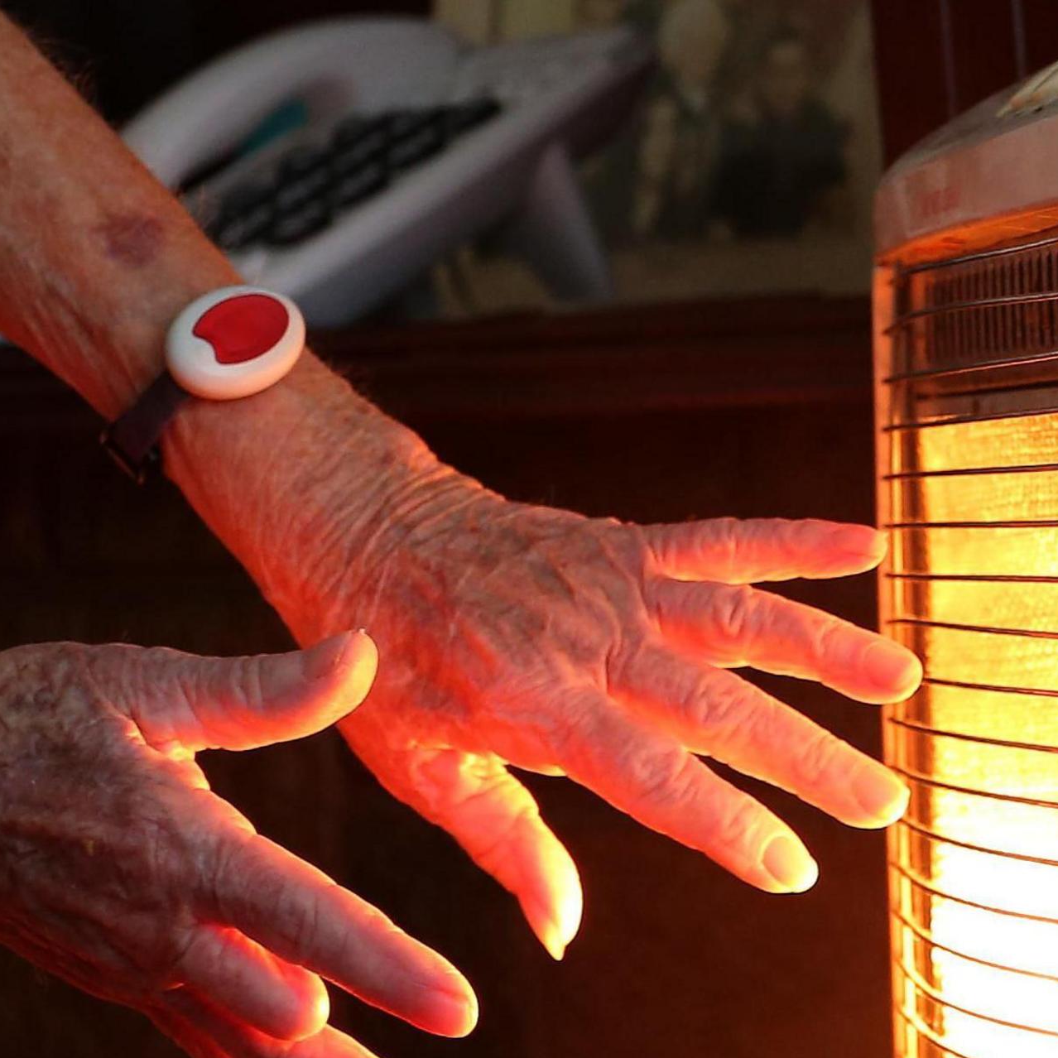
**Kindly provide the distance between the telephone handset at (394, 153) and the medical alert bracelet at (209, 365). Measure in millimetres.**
282mm or so.

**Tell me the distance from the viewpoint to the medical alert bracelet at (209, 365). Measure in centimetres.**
Around 66.9cm.

